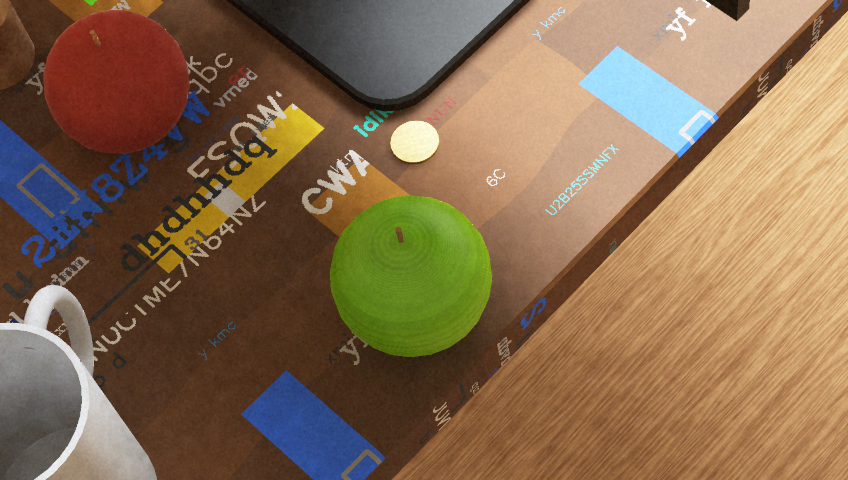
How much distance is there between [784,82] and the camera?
194.1 centimetres

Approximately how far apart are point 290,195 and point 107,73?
0.11m

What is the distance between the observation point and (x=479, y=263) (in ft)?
2.52

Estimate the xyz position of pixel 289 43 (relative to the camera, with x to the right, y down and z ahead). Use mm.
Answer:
(-69, -101, 889)

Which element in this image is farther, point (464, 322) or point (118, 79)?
point (118, 79)

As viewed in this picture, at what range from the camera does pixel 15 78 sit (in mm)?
905

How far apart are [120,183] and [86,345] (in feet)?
0.38

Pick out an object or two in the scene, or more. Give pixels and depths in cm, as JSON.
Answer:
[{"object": "mug", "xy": [56, 402], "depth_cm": 77.9}]

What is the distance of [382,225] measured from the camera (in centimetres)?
76.5

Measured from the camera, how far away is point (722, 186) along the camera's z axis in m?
1.89

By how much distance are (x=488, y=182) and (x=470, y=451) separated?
37.87 inches

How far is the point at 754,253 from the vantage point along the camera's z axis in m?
1.84

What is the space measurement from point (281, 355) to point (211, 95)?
6.11 inches

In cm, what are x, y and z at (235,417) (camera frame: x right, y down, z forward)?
(-8.8, 8.2, 80.2)

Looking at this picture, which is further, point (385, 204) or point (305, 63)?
point (305, 63)

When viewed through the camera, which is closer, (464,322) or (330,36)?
(464,322)

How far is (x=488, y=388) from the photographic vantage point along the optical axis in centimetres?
180.6

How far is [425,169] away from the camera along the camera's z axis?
0.85 m
